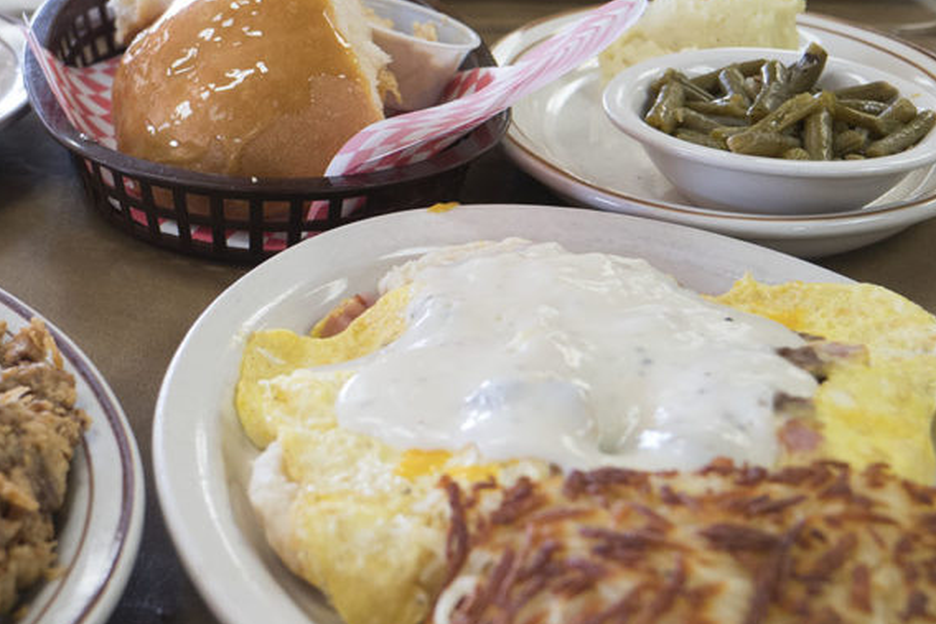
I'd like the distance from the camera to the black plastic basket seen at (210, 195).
Looks like 60.8 centimetres.
